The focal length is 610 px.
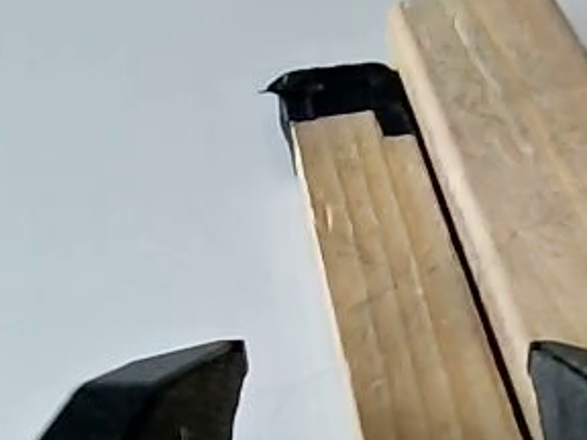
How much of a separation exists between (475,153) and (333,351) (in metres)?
0.056

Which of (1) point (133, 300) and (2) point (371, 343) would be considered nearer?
(2) point (371, 343)

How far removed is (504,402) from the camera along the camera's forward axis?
4.29 inches

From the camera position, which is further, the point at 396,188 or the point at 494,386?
the point at 396,188

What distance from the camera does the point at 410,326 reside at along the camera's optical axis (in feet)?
0.403

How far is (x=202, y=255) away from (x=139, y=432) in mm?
97

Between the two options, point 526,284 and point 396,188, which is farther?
point 396,188

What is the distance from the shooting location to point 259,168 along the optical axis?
17.9cm

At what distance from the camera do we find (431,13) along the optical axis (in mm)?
175

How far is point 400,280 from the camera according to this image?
13.1cm

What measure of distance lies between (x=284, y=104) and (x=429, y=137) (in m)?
0.041

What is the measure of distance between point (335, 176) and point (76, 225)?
7.0cm

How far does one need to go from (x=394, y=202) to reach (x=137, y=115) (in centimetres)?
8.9

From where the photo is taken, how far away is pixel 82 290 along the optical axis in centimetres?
15.8

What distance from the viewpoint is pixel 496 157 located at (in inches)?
5.45

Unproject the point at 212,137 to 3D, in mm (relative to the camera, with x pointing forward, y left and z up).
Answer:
(188, 22, 23)

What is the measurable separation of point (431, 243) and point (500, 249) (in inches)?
0.69

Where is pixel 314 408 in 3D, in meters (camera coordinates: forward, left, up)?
(0.132, -0.004, -0.042)

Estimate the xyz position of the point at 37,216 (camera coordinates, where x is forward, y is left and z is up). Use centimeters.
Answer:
(17.4, 6.6, 0.0)

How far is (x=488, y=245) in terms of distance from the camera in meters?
0.124

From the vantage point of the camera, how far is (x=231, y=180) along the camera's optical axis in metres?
0.177
